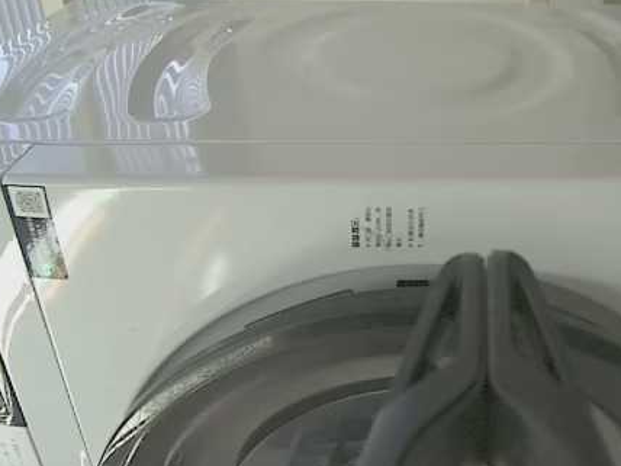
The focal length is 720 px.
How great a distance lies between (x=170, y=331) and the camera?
45.4 cm

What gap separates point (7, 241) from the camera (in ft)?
1.454

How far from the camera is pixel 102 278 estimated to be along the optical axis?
443mm

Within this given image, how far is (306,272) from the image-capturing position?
0.420 metres

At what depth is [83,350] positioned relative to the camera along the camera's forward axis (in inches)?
18.62

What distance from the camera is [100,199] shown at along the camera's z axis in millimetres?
418

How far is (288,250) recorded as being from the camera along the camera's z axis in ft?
1.362

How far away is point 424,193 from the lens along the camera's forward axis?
0.388 meters
